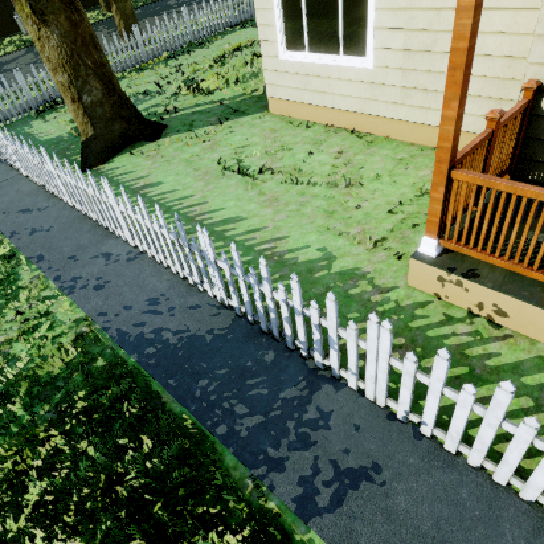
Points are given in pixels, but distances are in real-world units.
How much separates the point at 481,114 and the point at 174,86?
8.03 meters

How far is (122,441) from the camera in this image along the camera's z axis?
3818 mm

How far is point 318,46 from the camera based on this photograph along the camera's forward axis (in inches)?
300

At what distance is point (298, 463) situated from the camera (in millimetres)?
3480

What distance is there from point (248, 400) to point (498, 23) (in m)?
5.41

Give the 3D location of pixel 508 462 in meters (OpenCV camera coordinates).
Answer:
(1.67, 1.36, 2.97)

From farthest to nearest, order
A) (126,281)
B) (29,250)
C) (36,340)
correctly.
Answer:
(29,250) → (126,281) → (36,340)

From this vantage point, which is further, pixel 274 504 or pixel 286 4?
pixel 286 4

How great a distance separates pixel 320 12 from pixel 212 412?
6516 millimetres

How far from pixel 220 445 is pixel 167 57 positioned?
14.0 m

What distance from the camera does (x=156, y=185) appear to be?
767 centimetres

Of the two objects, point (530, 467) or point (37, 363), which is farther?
point (37, 363)

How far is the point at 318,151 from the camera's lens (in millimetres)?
7589

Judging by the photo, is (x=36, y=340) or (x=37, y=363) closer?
(x=37, y=363)

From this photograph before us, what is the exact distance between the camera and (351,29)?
23.1 ft

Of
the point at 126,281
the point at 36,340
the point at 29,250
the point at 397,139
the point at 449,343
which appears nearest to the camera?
the point at 449,343

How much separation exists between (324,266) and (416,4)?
12.4ft

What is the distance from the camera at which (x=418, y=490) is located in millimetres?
3207

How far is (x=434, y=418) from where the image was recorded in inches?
131

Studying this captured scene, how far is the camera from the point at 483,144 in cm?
449

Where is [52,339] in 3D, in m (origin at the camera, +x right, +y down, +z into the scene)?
(-2.76, 0.86, 5.10)

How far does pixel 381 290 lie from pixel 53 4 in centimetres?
751

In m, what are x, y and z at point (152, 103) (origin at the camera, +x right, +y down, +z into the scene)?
(-3.03, -4.17, 10.97)
